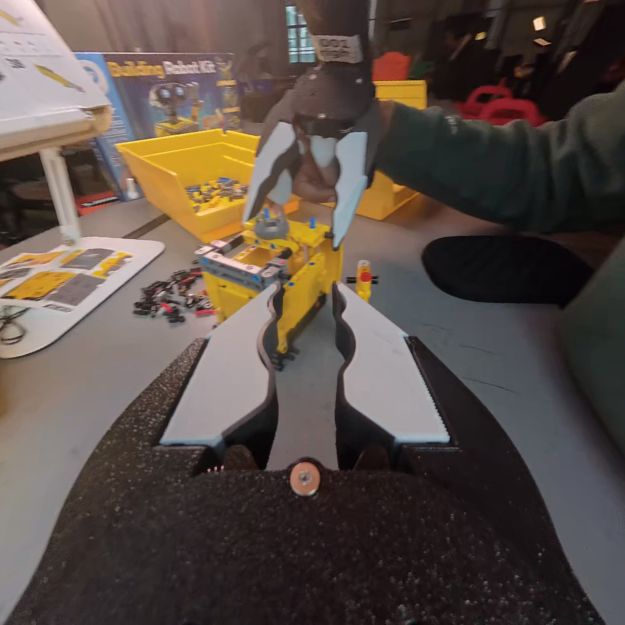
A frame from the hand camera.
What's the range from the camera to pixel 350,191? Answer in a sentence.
From the viewpoint of this photo, pixel 350,191 is 21.8 cm away.
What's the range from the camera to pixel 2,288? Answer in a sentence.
From the viewpoint of this photo, pixel 2,288 is 30.8 cm away.
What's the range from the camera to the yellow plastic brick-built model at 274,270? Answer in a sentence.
From the viewpoint of this photo, the yellow plastic brick-built model at 274,270 is 17.6 cm away.
